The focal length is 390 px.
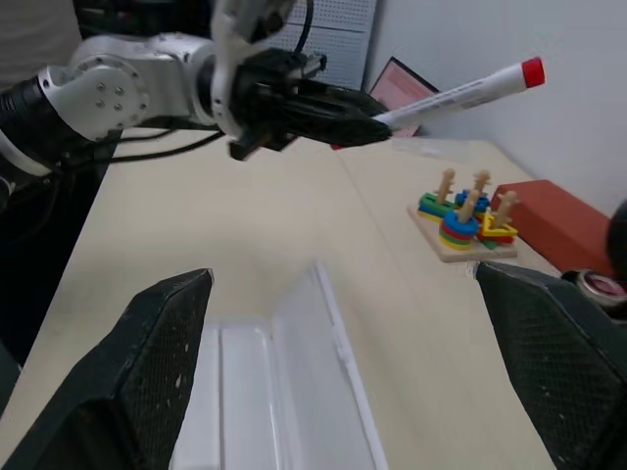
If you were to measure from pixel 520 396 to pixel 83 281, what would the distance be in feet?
1.39

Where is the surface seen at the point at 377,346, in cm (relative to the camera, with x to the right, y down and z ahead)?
(6.8, 11.1, 38.8)

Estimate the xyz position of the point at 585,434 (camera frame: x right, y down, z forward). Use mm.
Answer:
(45, 33, 63)

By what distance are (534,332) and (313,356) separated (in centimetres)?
23.7

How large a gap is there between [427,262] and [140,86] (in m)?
0.39

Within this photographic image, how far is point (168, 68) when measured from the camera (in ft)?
0.86

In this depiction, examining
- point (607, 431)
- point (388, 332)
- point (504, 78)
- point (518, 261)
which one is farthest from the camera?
point (518, 261)

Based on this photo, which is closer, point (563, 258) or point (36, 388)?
point (36, 388)

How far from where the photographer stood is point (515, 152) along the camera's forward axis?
0.81 metres

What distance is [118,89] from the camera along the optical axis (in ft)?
0.87

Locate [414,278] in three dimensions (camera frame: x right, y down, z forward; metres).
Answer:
(0.131, 0.054, 0.482)

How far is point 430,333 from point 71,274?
387 mm

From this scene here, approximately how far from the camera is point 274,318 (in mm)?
384

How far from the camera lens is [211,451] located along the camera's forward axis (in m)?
0.28

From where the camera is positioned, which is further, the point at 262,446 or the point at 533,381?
the point at 262,446

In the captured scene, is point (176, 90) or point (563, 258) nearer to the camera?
point (176, 90)

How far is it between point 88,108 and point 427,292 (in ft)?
1.28

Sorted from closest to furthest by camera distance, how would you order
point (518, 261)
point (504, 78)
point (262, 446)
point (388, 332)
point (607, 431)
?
point (607, 431) < point (504, 78) < point (262, 446) < point (388, 332) < point (518, 261)

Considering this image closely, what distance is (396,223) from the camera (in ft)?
1.89

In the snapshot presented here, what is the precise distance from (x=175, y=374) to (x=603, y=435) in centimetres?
7.4

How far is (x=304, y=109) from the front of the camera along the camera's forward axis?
0.825 ft

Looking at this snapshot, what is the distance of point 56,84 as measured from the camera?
0.844ft

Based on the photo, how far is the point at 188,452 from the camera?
0.928 feet
